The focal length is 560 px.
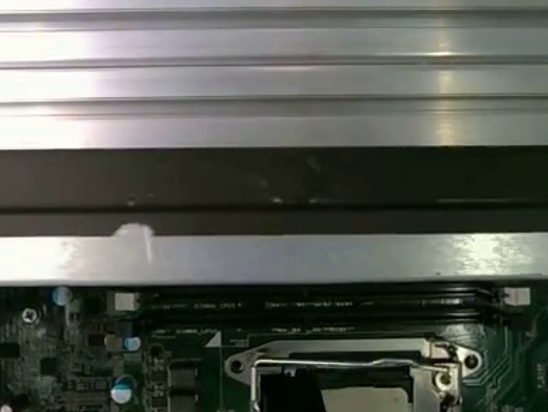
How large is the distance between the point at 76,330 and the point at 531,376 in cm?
18.4

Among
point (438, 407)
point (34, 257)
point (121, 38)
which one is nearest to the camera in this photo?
point (34, 257)

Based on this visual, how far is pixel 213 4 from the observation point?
0.249m

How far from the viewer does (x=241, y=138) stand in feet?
0.835

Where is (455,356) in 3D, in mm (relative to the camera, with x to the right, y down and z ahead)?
(72, 59, 226)

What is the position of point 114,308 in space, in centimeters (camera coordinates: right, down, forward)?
(-6.2, 4.0, 21.7)

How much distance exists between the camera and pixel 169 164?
7.4 cm

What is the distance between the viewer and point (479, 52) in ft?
0.845

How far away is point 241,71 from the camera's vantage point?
0.830 feet

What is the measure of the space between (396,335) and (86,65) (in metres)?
0.178

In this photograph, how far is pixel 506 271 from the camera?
0.255ft

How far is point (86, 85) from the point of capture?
249mm

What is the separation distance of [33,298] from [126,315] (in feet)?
0.129

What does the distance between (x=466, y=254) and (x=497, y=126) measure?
204mm

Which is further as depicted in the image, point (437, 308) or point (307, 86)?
point (307, 86)

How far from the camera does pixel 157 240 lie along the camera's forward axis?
75 millimetres

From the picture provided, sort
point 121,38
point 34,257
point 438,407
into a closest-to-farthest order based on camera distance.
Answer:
1. point 34,257
2. point 438,407
3. point 121,38

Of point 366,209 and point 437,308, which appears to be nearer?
point 366,209

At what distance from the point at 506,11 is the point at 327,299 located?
6.16 inches

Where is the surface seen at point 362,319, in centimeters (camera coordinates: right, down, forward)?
(3.5, 4.5, 22.6)

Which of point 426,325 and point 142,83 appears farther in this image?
point 142,83

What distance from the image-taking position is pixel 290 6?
0.251 m

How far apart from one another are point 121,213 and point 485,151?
0.050 meters
